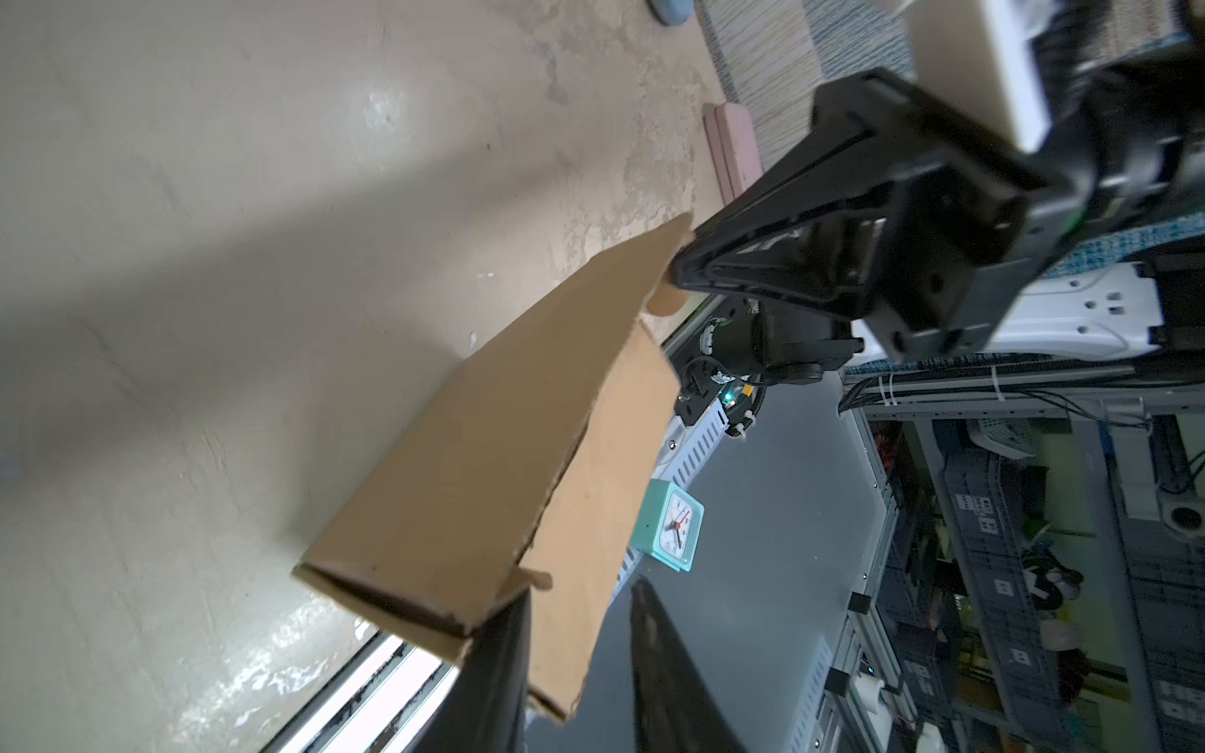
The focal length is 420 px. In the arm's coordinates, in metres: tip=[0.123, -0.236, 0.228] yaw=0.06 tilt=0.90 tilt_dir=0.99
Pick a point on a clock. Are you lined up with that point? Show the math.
Clock: pixel (671, 511)
Spot straight below the gripper: (365, 515)
Offset right in the picture ≈ 0.253 m
Offset up in the picture ≈ -0.013 m
Picture right, in the arm's axes = (cos(yaw), sin(yaw)) = (cos(0.06), sin(0.06)) = (0.998, 0.060)
Picture up, in the arm's axes = (-sin(yaw), cos(yaw)) = (-0.060, 0.998)
Move = offset right × picture right + offset up × picture up = 0.253 × (0.998, 0.060) + (-0.013) × (-0.060, 0.998) = (0.253, 0.002) m
New position = tip + move = (0.123, -0.236) + (0.253, 0.002) = (0.376, -0.234) m
Length of the move = √(0.253² + 0.002²) = 0.253 m
Lined up (within 0.02 m)? 0.253 ≥ 0.02, so no
